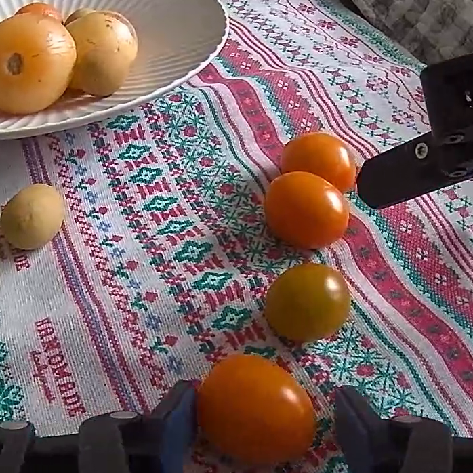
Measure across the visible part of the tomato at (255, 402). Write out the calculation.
Actual span: about 3.3 cm
Endpoints: (255, 355), (257, 466)
Span in pixels = sqrt((257 - 255)^2 + (466 - 355)^2) = 111 px
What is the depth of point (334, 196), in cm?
20.3
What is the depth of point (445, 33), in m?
0.35
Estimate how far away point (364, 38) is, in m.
0.35
